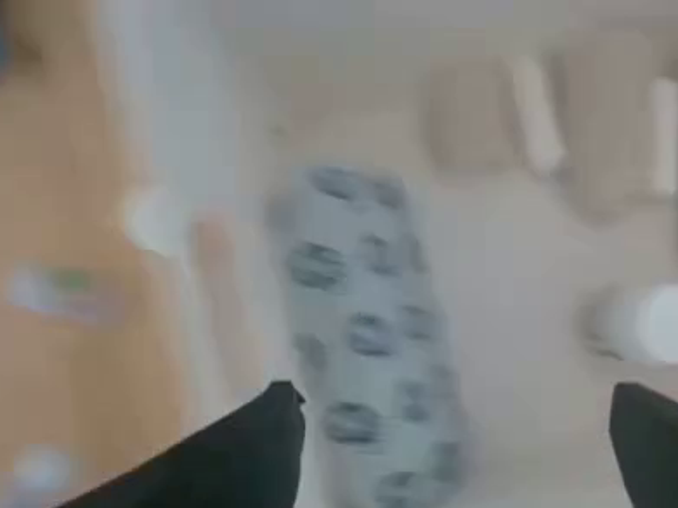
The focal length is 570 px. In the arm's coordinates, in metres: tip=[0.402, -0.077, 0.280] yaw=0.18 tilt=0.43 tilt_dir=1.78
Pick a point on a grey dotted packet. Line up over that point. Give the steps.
Grey dotted packet: pixel (368, 338)
Where the gripper would land: (427, 375)
Gap right in the picture ≈ -0.029 m
Gap up in the picture ≈ 0.018 m
Picture right, in the arm's axes = (cos(yaw), sin(yaw)) = (cos(0.18), sin(0.18)) = (0.984, 0.179)
Picture up, in the arm's axes = (-sin(yaw), cos(yaw)) = (-0.179, 0.984)
Move = gap right × picture right + gap up × picture up = -0.029 × (0.984, 0.179) + 0.018 × (-0.179, 0.984) = (-0.032, 0.013) m
Goal = tip + move = (0.402, -0.077) + (-0.032, 0.013) = (0.370, -0.064) m
Length of the move = √((-0.032)² + 0.013²) = 0.035 m
Lined up to begin with (within 0.02 m)? 0.035 ≥ 0.02, so no
